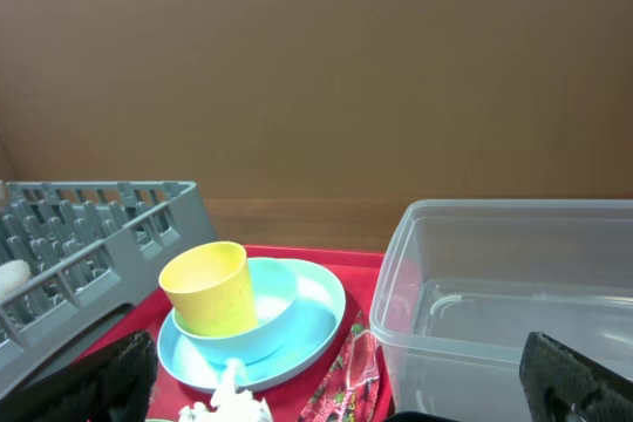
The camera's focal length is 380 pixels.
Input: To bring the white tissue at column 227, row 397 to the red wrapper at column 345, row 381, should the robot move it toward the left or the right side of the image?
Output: Right
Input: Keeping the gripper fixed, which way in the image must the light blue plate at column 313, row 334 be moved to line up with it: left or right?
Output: Right
